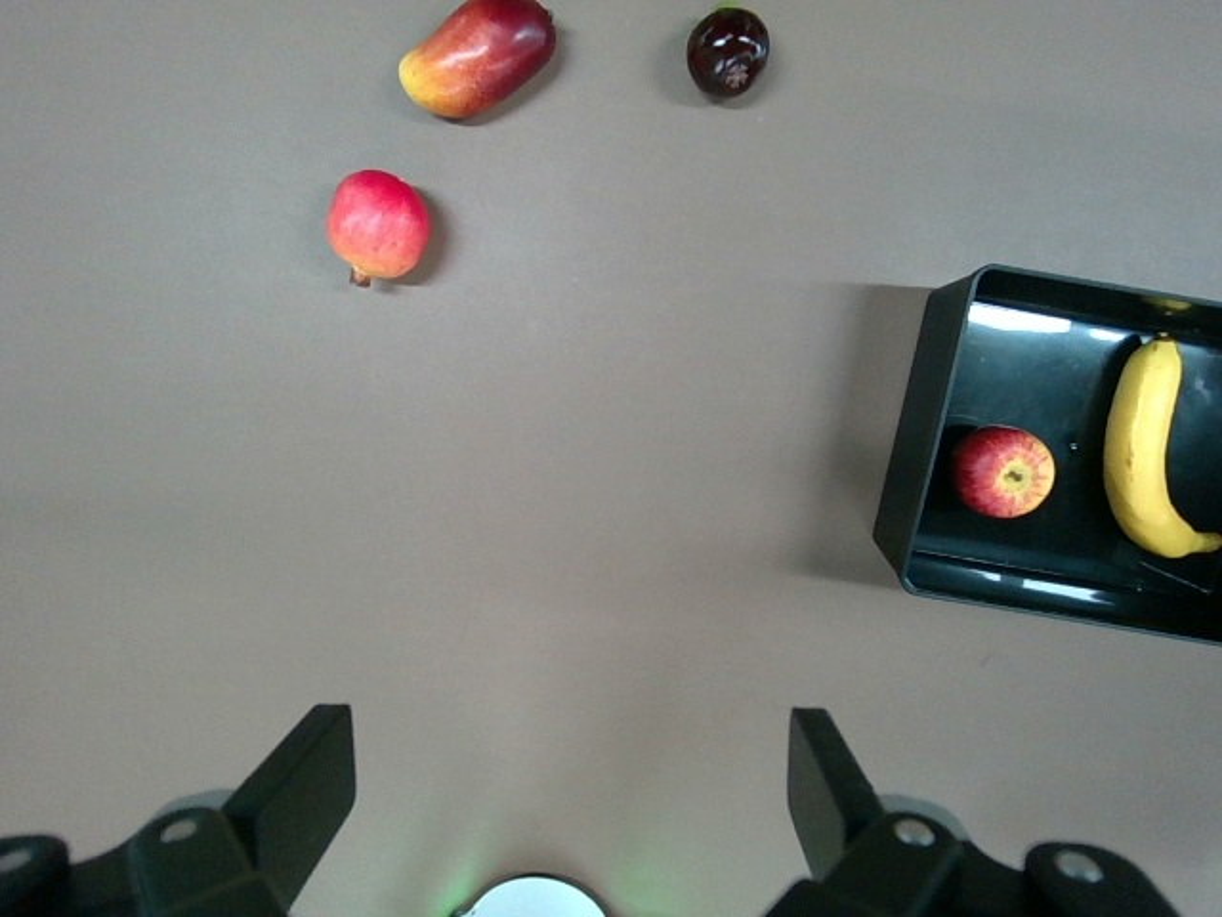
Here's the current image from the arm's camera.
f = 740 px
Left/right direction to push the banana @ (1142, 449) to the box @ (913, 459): left.
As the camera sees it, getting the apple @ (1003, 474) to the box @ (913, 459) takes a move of 0.07 m to the left, 0.01 m up and 0.01 m forward.
